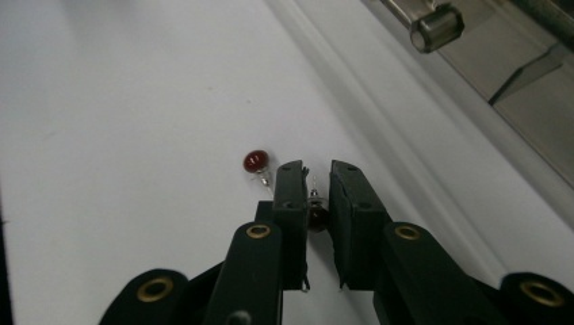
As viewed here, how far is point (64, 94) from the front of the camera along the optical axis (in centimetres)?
16.4

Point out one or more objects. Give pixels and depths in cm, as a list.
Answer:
- small metal knob [436, 27]: 7.9 cm
- small red bead stud [256, 161]: 12.0 cm

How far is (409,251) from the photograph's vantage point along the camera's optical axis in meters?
0.061

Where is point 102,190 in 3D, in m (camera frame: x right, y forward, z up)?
(-0.087, 0.139, -0.013)

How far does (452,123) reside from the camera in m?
0.121

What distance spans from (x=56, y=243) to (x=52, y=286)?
0.019 metres

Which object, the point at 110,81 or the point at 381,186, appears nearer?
the point at 381,186

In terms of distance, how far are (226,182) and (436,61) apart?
0.108m

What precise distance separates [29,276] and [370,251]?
150 millimetres

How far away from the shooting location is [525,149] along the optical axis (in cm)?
11.3

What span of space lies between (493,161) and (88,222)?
0.573 feet

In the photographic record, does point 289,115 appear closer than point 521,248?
No

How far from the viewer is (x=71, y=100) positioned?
0.530ft

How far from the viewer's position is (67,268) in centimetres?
12.8

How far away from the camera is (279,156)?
129 millimetres

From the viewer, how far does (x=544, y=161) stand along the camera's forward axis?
0.359 feet

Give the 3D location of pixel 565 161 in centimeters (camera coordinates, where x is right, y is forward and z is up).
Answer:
(9.9, 10.4, 0.0)

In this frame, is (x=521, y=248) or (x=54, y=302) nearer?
(x=521, y=248)
